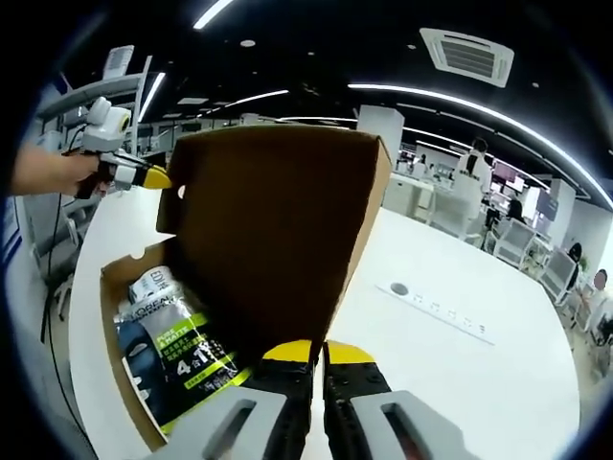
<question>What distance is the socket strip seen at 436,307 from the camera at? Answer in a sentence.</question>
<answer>The socket strip seen at 436,307 sits 0.347 meters from the camera.</answer>
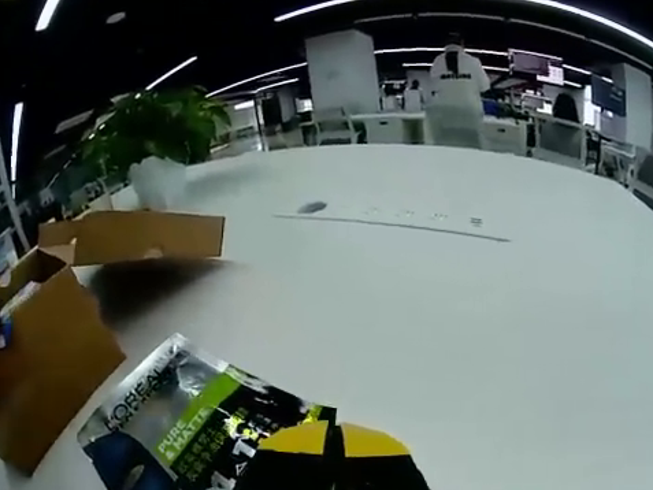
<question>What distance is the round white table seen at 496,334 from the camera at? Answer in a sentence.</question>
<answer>The round white table seen at 496,334 sits 0.156 meters from the camera.</answer>
